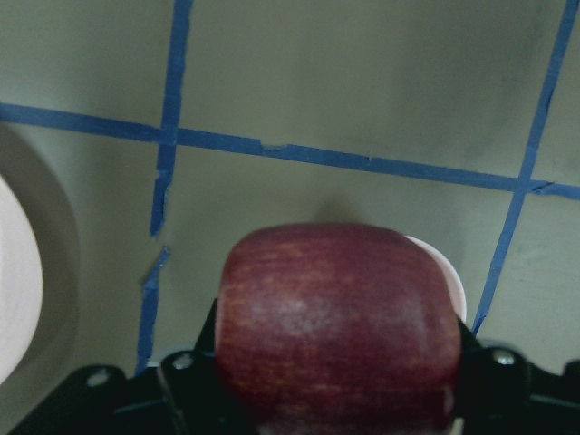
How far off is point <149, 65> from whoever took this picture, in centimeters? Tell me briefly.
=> Roughly 23.9 cm from the viewpoint.
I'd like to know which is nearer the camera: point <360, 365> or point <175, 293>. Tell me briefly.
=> point <360, 365>
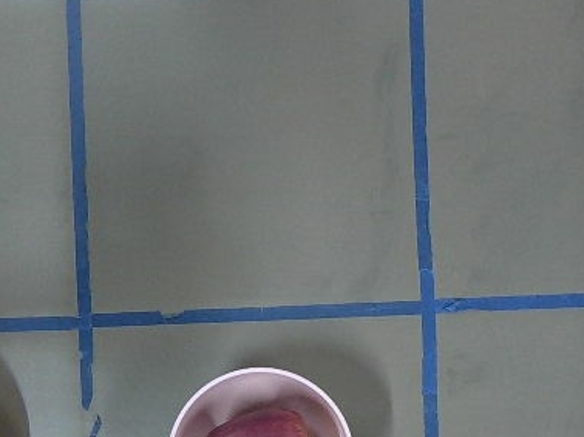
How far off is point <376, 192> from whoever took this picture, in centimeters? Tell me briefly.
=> Roughly 50.6 cm from the viewpoint.
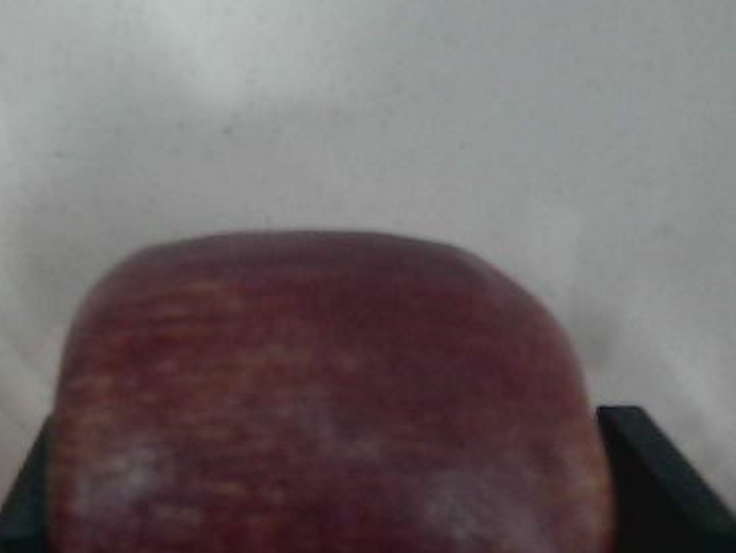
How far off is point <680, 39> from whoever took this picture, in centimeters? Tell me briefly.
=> Roughly 15.4 cm from the viewpoint.
